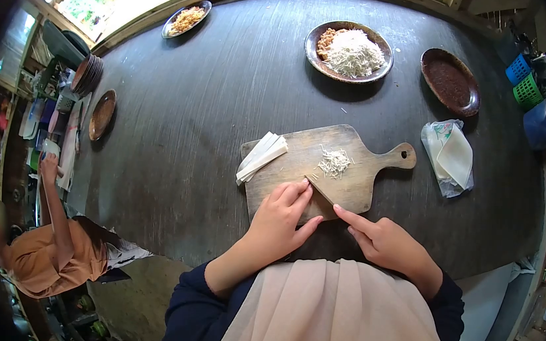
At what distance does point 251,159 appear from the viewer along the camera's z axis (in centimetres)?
35.9

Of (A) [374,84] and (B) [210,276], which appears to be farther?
(A) [374,84]

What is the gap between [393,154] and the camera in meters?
0.316

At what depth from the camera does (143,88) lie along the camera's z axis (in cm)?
48.5

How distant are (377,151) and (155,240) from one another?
50.8 centimetres

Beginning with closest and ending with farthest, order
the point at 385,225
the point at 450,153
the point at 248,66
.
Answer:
the point at 385,225, the point at 450,153, the point at 248,66

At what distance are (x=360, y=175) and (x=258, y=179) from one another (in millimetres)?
177

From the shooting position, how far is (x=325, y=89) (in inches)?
14.66

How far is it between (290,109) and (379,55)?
0.764 feet

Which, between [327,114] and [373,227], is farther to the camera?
[327,114]

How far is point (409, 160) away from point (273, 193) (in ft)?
0.821

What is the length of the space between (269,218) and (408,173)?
268mm

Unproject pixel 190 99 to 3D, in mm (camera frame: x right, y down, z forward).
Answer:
(-196, -169, 432)

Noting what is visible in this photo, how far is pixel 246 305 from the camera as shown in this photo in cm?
20.9

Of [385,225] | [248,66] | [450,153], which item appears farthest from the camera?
[248,66]

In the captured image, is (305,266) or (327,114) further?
(327,114)

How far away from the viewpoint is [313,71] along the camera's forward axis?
1.264ft

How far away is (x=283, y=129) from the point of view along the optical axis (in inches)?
14.84

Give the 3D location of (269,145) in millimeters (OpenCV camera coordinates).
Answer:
(-6, -44, 355)

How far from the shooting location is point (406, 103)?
13.26 inches

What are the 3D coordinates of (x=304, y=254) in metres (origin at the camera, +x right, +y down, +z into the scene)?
(0.053, 0.146, 0.327)

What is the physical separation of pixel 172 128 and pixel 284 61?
29.8 centimetres

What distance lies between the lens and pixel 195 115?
0.419 m
